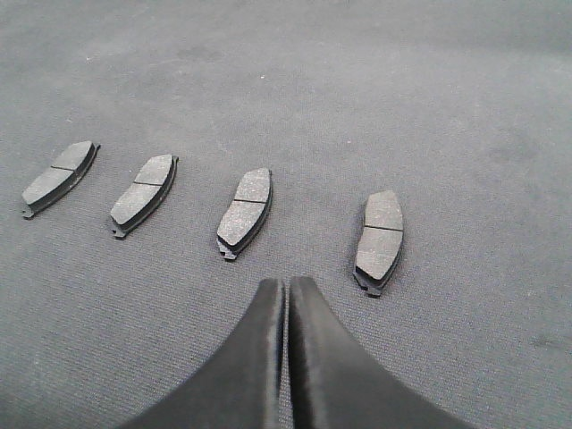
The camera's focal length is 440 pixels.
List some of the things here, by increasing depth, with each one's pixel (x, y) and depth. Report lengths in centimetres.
- gray brake pad: [379, 248], 36.1 cm
- gray brake pad: [248, 210], 40.6 cm
- gray brake pad: [155, 180], 44.4 cm
- gray brake pad: [71, 165], 46.9 cm

